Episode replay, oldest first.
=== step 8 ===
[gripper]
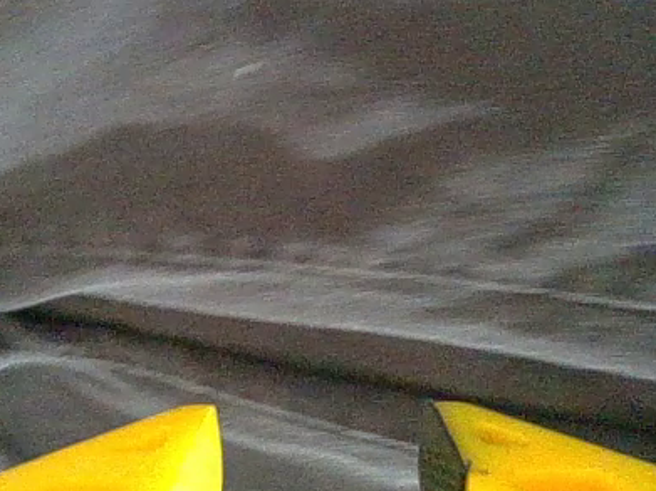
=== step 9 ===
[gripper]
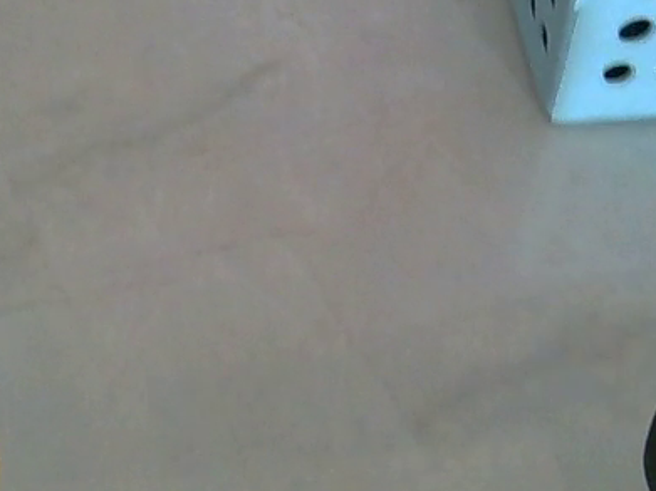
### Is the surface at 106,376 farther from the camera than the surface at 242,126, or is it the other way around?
The surface at 242,126.

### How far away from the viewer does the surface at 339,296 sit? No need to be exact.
0.17 m.

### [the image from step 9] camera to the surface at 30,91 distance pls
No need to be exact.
0.22 m.

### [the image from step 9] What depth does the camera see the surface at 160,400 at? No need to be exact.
0.16 m.

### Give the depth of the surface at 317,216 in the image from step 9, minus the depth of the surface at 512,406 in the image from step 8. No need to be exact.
0.04 m.

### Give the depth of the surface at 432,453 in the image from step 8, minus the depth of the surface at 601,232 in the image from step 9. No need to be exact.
-0.09 m.

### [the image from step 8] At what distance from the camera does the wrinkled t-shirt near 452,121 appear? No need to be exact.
0.13 m.

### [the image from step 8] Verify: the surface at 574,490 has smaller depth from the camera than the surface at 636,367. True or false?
True.

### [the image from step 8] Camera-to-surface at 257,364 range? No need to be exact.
0.17 m.

